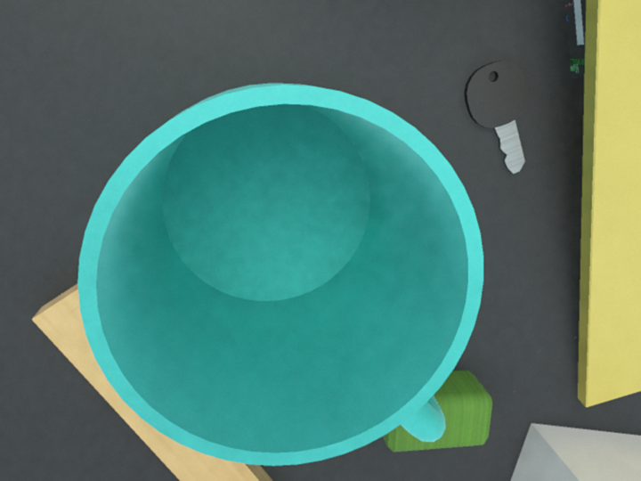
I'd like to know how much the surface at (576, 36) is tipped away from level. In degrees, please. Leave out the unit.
90

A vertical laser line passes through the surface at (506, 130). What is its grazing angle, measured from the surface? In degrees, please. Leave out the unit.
88

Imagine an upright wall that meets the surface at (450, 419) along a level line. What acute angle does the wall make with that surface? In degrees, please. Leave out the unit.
90

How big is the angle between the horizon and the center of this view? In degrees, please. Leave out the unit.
71

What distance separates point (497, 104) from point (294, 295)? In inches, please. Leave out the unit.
4

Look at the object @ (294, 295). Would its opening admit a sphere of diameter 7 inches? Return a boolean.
False

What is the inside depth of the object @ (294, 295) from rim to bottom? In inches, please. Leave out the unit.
4

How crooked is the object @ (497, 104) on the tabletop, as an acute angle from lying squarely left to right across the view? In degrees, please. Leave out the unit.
70

